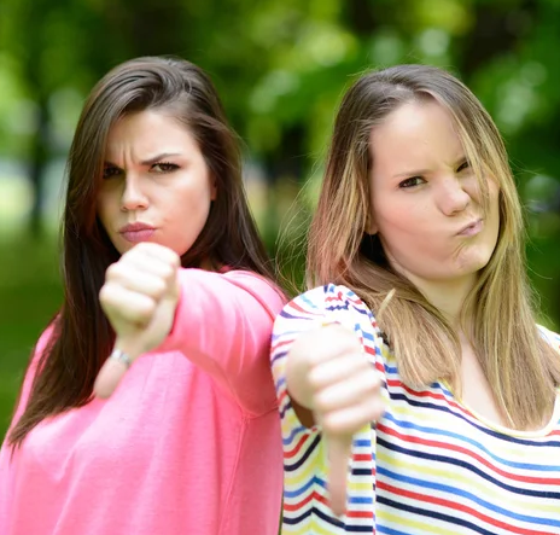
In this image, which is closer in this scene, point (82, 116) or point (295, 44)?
point (82, 116)

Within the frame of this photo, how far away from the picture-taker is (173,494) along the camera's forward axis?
1984 mm

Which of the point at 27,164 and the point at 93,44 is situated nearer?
the point at 93,44

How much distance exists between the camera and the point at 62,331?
2.30 m

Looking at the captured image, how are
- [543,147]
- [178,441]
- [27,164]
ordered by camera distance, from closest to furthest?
1. [178,441]
2. [543,147]
3. [27,164]

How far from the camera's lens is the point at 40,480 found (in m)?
2.11

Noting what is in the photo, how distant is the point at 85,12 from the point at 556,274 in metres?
7.58

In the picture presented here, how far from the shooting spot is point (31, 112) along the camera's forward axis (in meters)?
29.5

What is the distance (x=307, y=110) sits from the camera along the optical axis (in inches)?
239

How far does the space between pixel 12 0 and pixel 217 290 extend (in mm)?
11141

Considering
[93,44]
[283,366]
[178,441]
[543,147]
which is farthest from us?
[93,44]

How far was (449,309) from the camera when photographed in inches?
77.3

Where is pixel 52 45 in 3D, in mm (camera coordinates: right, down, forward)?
(-3116, -3042, 14629)

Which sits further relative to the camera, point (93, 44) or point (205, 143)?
point (93, 44)

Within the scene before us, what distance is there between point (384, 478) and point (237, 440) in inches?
14.2

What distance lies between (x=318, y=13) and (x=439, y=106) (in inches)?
355

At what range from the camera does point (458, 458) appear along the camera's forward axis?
175 cm

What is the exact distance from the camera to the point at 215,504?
1994 millimetres

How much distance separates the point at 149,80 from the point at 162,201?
27cm

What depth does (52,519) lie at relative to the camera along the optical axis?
2093mm

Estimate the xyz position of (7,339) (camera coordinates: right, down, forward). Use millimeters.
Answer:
(-3577, 951, 14155)

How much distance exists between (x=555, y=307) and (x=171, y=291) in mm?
9461

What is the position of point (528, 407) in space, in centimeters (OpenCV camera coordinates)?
(44, 25, 189)
